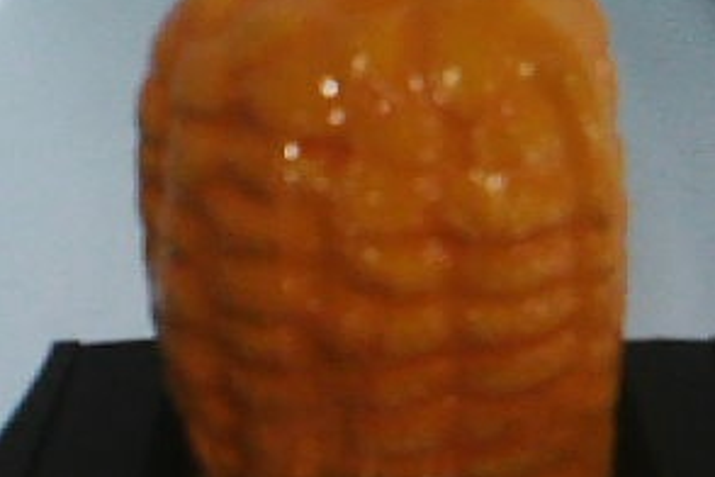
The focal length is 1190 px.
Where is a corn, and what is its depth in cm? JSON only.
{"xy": [387, 212], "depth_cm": 8.7}
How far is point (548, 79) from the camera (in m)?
0.092
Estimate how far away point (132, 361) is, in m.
0.106
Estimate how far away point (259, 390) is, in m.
0.092
